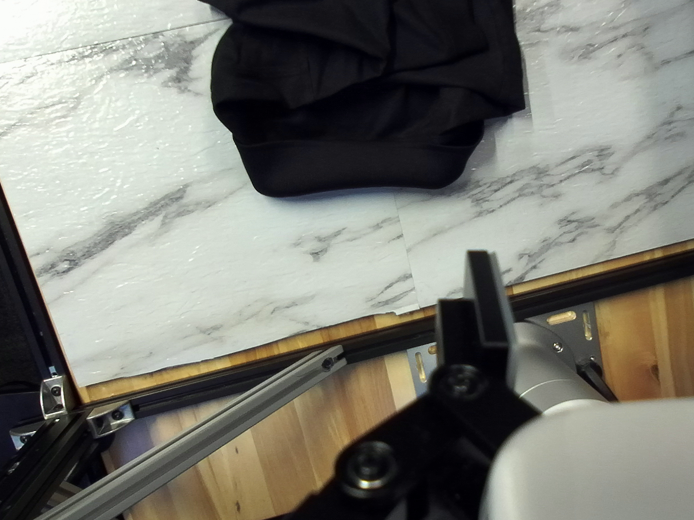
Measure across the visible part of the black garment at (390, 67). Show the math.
Actual size ≈ 25.1 cm
Edges: (212, 77), (520, 60)
Size in pixels = sqrt((520 - 212)^2 + (77 - 60)^2) = 308 px
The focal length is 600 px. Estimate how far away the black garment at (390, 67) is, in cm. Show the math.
Depth = focal length * actual size / size in pixels = 600 * 25.1 / 308 = 48.9 cm
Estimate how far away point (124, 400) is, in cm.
51.8
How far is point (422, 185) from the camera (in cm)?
50.5
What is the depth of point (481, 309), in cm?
11.6
